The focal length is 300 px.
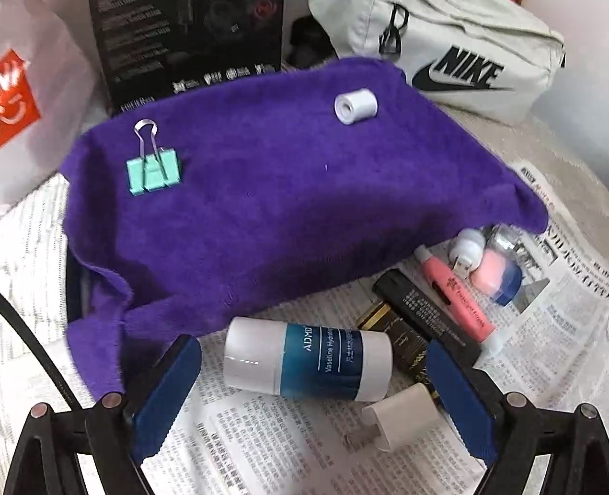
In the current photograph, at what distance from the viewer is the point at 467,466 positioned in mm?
112

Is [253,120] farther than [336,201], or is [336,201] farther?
[253,120]

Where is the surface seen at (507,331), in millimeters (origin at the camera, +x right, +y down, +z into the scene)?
(140, 57, 162)

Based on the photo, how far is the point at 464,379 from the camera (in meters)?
0.075

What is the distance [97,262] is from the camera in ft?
0.493

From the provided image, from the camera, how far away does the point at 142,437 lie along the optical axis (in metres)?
0.058

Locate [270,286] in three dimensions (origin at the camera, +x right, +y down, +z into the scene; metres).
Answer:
(-0.017, 0.019, 0.143)

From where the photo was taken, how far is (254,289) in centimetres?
13.8

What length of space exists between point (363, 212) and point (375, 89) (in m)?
0.175

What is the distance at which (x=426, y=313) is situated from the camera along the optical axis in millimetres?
157

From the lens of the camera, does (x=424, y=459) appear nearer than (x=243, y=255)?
Yes

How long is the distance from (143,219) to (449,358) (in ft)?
0.669

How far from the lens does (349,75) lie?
0.916 feet

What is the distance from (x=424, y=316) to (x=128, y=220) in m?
0.211

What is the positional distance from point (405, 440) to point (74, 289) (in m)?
0.190

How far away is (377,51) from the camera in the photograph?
0.273 metres

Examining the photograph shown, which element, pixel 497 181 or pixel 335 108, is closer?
pixel 497 181
